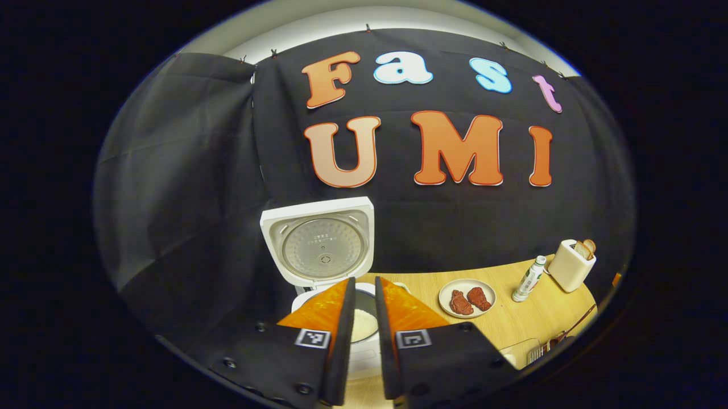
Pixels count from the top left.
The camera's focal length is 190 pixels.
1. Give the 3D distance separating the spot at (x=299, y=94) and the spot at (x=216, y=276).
approx 99.0 cm
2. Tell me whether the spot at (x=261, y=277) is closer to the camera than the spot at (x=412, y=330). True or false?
false
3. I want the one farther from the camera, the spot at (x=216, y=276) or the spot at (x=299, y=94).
Looks like the spot at (x=299, y=94).
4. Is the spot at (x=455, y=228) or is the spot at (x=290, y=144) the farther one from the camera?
the spot at (x=290, y=144)
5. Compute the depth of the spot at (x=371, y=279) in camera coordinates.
Roughly 66.1 cm.
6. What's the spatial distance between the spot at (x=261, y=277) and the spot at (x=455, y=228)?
Around 94.3 cm, point to point.
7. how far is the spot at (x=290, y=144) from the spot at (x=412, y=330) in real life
That's roughly 93.0 cm.
